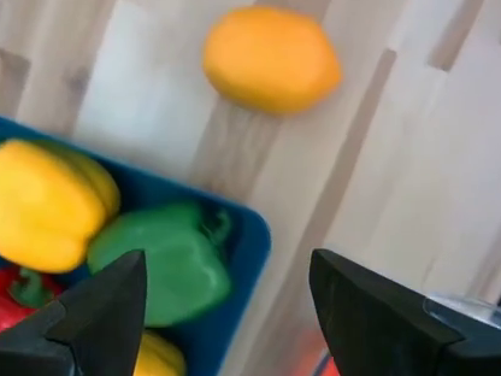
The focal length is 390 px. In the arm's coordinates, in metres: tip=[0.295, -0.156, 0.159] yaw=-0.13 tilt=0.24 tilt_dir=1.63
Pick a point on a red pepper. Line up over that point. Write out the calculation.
Red pepper: at (5, 293)
Spot straight below the gripper: (220, 208)
Error right in the picture ≈ -0.136 m
Error up in the picture ≈ -0.054 m
Picture right, in the arm's axes = (cos(yaw), sin(yaw)) = (cos(-0.13), sin(-0.13)) = (0.992, -0.130)
Picture up, in the arm's axes = (-sin(yaw), cos(yaw)) = (0.130, 0.992)
Move = error right * picture right + error up * picture up = -0.136 * (0.992, -0.130) + (-0.054) * (0.130, 0.992) = (-0.142, -0.036) m
Target = tip + move = (0.295, -0.156) + (-0.142, -0.036) = (0.153, -0.192) m
Length of the move = sqrt((-0.142)^2 + (-0.036)^2) = 0.146 m
Lined up already (within 0.02 m)? 0.146 >= 0.02, so no
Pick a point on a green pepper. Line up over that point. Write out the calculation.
Green pepper: at (169, 229)
Spot straight below the gripper: (220, 208)
Error right in the picture ≈ -0.028 m
Error up in the picture ≈ -0.009 m
Picture right, in the arm's axes = (cos(yaw), sin(yaw)) = (cos(-0.13), sin(-0.13)) = (0.992, -0.130)
Picture up, in the arm's axes = (-sin(yaw), cos(yaw)) = (0.130, 0.992)
Move = error right * picture right + error up * picture up = -0.028 * (0.992, -0.130) + (-0.009) * (0.130, 0.992) = (-0.029, -0.005) m
Target = tip + move = (0.295, -0.156) + (-0.029, -0.005) = (0.266, -0.161) m
Length of the move = sqrt((-0.029)^2 + (-0.005)^2) = 0.029 m
Lined up already (within 0.02 m)? 0.029 >= 0.02, so no
